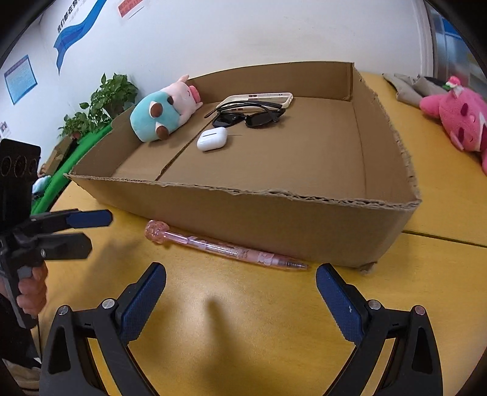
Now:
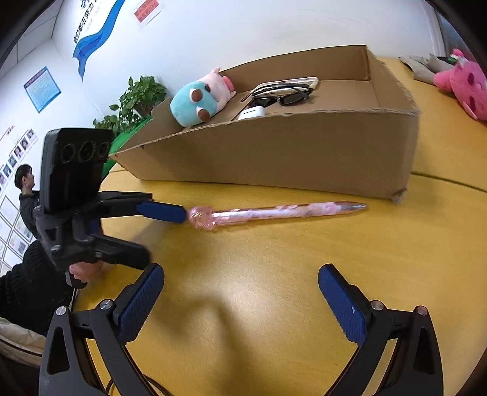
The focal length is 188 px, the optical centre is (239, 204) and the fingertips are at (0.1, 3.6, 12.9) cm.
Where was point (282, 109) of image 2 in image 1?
[247, 132]
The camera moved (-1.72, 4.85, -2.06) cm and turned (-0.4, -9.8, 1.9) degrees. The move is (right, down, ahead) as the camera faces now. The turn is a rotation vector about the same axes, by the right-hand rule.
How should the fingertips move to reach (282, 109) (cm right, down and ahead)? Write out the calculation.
Match in image 1: (247, 132)
Lens distortion: too large to triangulate
Depth ≈ 28.4 cm
Right of the camera ≈ 7.2 cm
Down from the camera ≈ -16.1 cm
Offset = (right, down, depth) - fingertips = (7.2, -16.1, 28.4) - (0.1, 3.6, 12.9) = (7.1, -19.7, 15.5) cm
Between the fingers? no
